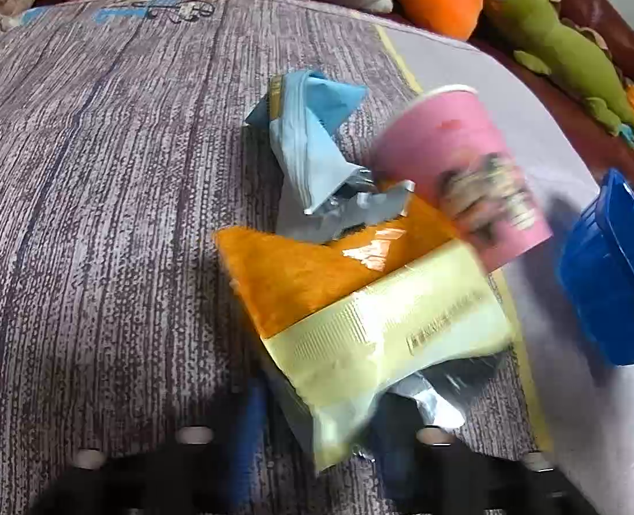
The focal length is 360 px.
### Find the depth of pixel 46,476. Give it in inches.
Maybe 3.1 in.

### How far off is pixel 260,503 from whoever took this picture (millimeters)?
Pixel 260,503 sits about 98 mm away.

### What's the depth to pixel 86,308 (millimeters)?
Somewhere near 117 mm.

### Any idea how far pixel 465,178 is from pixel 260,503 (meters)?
My estimate is 0.147 m.

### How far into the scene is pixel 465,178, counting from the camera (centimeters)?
Estimated at 13.6 cm.

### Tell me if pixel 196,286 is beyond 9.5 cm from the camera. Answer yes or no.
yes

